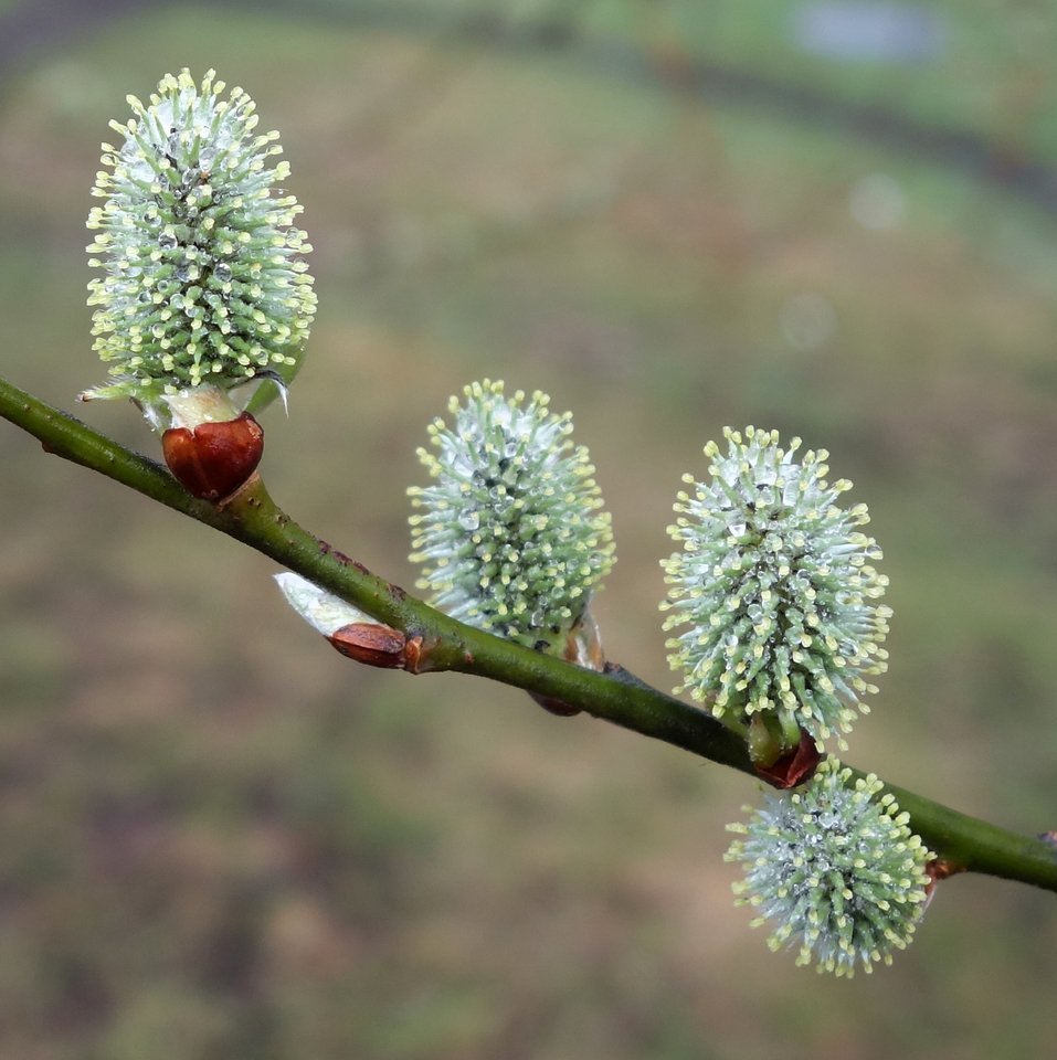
length estimate for the fuzzy catkin located at [196, 247]	25 millimeters
the brown bud scale located at [214, 455] distance from viewpoint	149 millimeters
the fuzzy catkin located at [196, 247] distance from lens	155 millimeters
